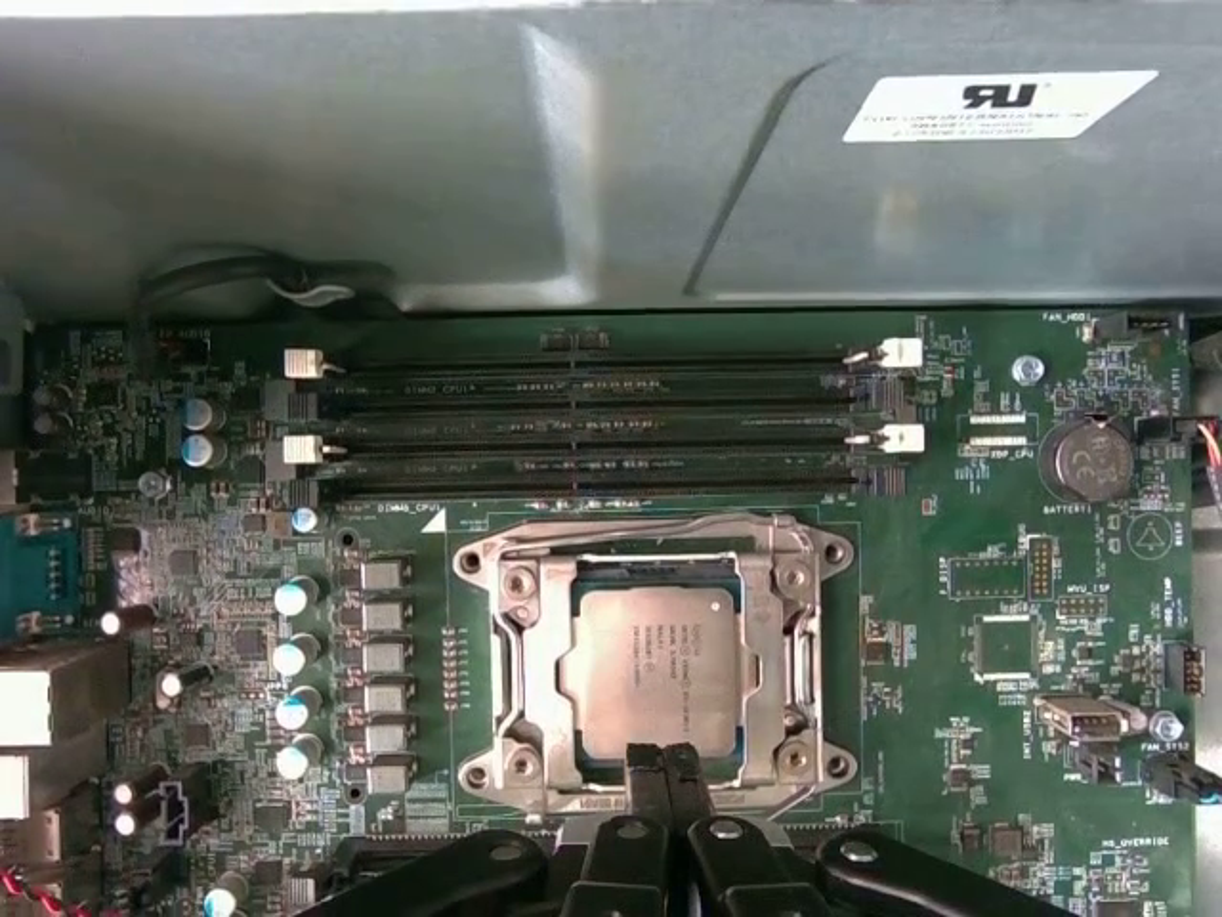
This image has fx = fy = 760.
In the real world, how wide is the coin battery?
approximately 2.3 cm
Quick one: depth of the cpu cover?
approximately 18.9 cm
